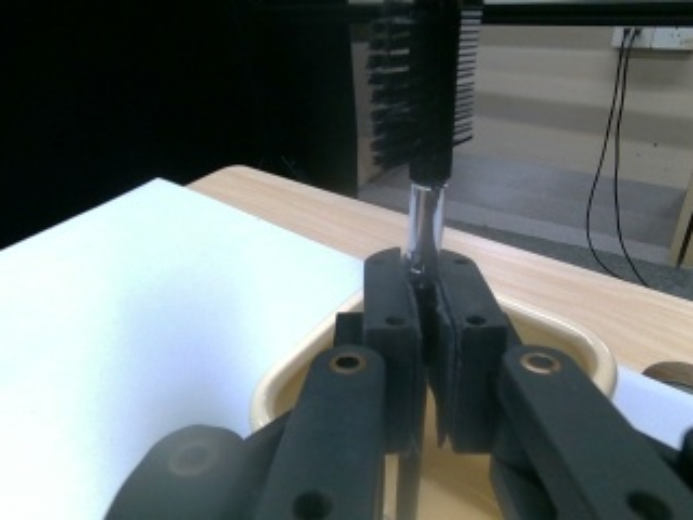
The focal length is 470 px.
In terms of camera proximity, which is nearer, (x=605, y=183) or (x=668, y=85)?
(x=668, y=85)

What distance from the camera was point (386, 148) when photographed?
85mm

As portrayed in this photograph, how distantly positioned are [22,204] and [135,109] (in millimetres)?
336

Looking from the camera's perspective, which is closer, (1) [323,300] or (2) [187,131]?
(1) [323,300]

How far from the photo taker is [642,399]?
9.03 inches

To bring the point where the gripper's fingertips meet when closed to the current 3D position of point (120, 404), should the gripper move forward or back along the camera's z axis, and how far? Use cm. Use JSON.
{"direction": "forward", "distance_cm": 17.2}

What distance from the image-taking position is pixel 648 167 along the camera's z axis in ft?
3.896

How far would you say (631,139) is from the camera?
1.172 meters

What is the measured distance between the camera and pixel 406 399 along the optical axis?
0.262 ft

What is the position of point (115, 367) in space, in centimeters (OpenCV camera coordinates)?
(-14.7, 6.9, 31.0)

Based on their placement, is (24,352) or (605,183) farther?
(605,183)

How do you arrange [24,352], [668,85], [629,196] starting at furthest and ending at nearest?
[629,196] → [668,85] → [24,352]

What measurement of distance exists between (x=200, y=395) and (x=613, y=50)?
48.65 inches

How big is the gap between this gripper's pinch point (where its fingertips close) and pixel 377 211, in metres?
0.357

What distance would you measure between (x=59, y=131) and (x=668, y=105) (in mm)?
1417

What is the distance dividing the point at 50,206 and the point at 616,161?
1.424 meters

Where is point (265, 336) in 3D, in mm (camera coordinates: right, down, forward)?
(-52, 50, 312)

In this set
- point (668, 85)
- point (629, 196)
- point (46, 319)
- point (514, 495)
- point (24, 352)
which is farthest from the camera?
point (629, 196)

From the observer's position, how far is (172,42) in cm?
121.3

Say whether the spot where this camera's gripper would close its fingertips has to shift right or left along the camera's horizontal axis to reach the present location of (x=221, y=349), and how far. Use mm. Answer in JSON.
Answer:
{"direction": "left", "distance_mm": 95}

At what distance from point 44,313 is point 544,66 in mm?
1252

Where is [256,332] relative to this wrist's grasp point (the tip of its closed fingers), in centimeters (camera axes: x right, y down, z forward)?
(-7.5, 4.2, 20.6)

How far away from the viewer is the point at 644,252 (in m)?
1.338

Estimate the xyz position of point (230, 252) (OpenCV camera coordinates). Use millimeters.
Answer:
(-97, -6, 404)

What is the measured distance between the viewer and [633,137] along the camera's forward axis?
1167 millimetres

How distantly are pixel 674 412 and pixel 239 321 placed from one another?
0.852 ft

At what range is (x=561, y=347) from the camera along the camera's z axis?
135mm
